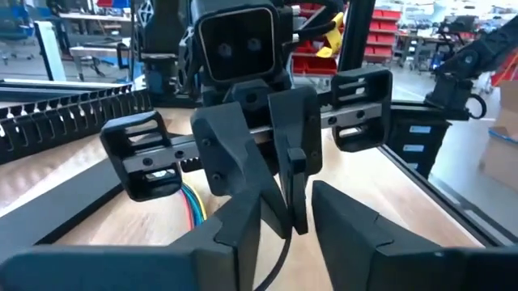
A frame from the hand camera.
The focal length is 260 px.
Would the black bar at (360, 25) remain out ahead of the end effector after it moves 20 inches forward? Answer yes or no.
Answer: no
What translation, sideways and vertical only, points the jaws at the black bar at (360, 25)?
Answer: The offset is 6.4 inches right and 4.0 inches up.
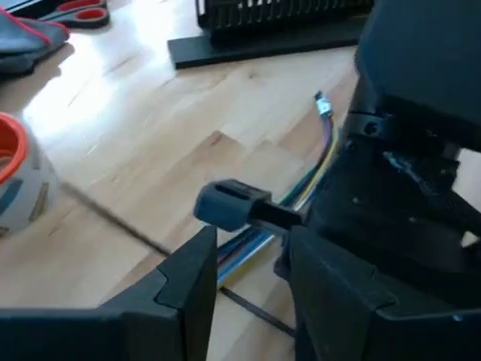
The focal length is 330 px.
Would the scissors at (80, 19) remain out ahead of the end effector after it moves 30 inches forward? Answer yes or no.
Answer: no
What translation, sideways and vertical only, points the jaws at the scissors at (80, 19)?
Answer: The offset is 7.8 inches left and 4.5 inches up.
